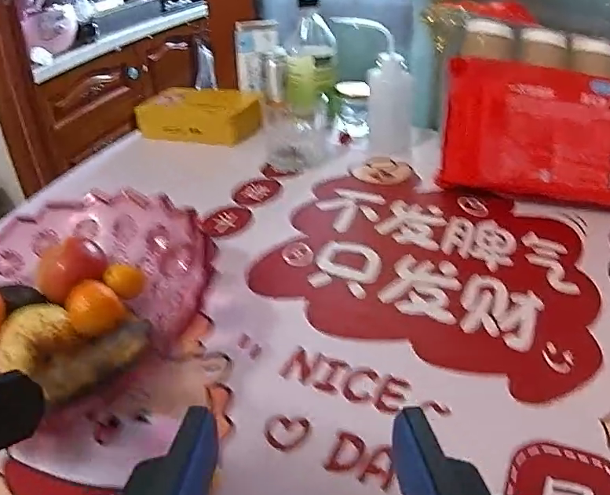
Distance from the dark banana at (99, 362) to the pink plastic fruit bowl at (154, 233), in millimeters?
162

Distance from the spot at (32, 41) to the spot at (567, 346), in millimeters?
1528

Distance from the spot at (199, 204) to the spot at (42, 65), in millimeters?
1067

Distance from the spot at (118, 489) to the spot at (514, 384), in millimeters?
292

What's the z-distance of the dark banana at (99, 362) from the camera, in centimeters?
28.3

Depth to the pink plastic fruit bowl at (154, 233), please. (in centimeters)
42.0

